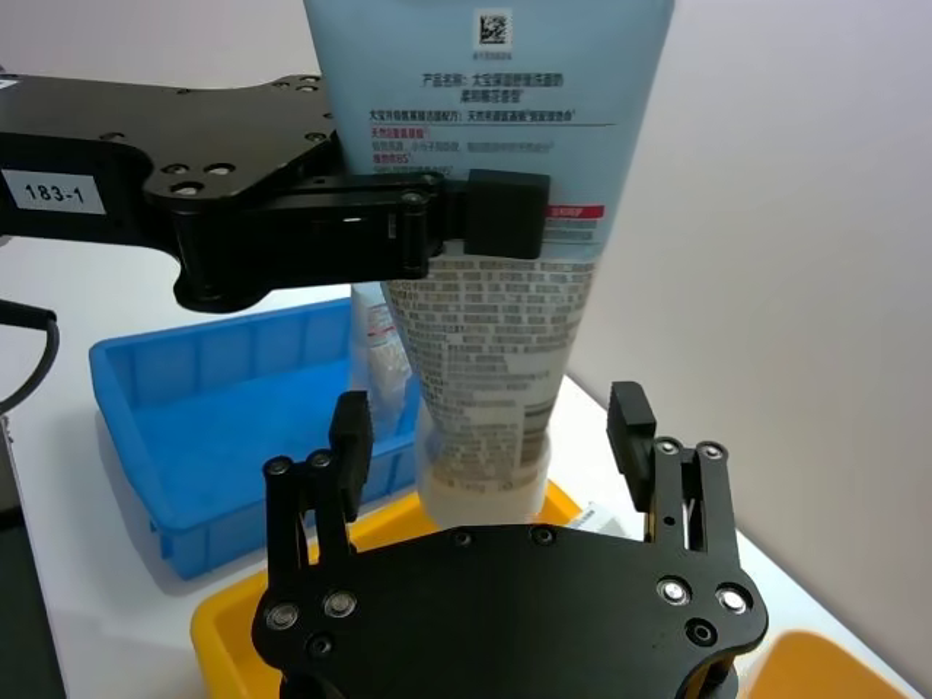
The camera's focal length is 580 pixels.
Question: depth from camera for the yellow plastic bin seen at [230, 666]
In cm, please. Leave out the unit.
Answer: 26.8

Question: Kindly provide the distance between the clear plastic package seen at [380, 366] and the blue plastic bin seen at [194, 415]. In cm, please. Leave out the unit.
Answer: 16.8

